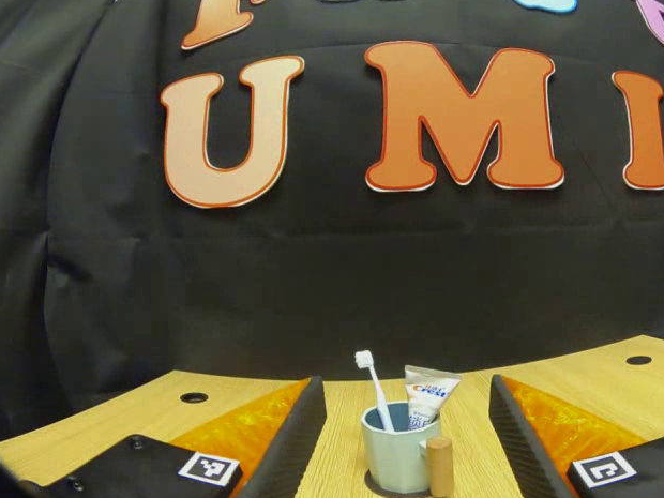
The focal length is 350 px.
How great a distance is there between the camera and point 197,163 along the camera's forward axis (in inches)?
25.01

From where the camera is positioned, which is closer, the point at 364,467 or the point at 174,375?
the point at 364,467

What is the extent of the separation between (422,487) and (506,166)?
575 millimetres

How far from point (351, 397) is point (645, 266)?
0.691 meters

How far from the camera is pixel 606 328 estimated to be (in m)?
0.531

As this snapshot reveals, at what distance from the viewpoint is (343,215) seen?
0.595 metres

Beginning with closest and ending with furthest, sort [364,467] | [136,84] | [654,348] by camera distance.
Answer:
[364,467], [654,348], [136,84]

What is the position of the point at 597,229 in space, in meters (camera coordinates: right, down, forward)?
(0.512, -0.040, 0.522)

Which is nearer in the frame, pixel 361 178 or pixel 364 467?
pixel 364 467

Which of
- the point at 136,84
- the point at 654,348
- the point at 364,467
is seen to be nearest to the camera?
the point at 364,467

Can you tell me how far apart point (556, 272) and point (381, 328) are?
0.355 meters

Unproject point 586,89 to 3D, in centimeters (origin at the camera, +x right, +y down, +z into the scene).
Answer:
(51.0, -38.5, 49.4)

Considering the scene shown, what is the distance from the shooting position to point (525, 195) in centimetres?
54.8

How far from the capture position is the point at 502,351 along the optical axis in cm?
56.6

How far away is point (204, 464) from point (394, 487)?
0.328 meters

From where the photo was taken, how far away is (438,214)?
572mm

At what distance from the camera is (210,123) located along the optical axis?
24.70 inches

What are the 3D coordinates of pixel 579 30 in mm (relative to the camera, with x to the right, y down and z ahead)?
(535, -585, 477)

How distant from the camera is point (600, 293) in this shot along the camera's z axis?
0.529 metres

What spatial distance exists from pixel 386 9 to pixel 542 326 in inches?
31.72

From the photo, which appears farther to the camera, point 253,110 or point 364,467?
point 253,110

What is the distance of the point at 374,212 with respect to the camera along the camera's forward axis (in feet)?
1.931

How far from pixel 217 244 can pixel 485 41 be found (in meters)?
0.694
